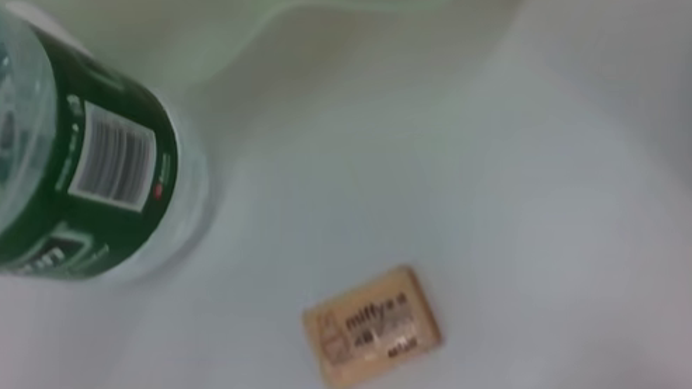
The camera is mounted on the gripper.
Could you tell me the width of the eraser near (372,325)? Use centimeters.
About 2.2 cm.

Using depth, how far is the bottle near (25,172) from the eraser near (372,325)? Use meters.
Looks like 0.096 m.

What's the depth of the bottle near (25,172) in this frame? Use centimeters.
That's 17.2 cm.

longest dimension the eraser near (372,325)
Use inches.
1.3 in.

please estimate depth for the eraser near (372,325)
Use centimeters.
The eraser near (372,325) sits about 22.1 cm away.

